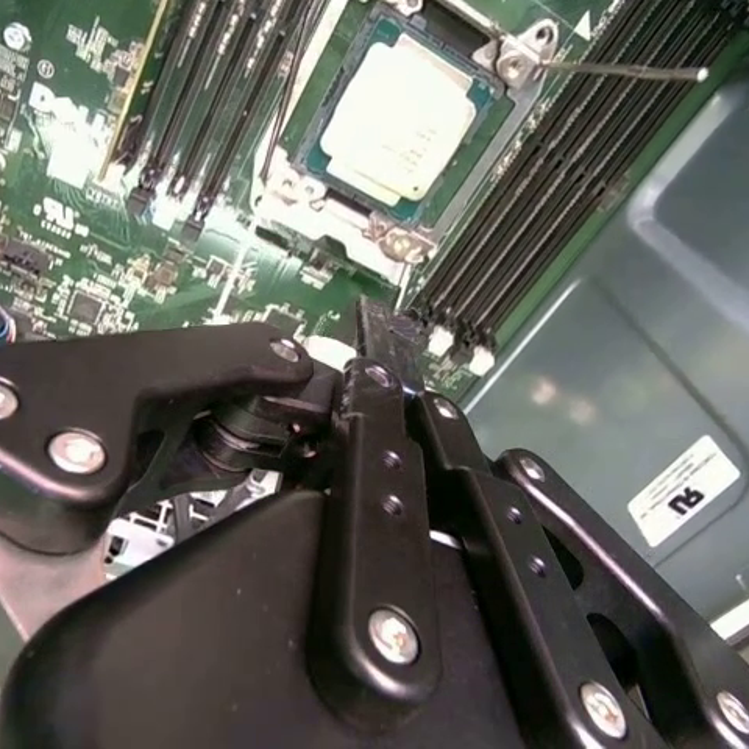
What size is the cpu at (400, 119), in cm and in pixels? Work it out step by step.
True size ≈ 4.9 cm
Opposite edges: (357, 190), (439, 57)
Apparent size = √((439 − 357)² + (190 − 57)²) = 156 px
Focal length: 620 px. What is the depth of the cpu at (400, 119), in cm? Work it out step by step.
Distance = focal length × true size ÷ apparent size = 620 × 4.9 ÷ 156 = 19.5 cm
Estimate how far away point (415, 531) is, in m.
0.082
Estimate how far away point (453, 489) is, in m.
0.103
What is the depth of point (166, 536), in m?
0.225
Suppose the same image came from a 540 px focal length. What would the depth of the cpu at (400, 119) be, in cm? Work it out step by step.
Distance = focal length × true size ÷ apparent size = 540 × 4.9 ÷ 156 = 17.0 cm
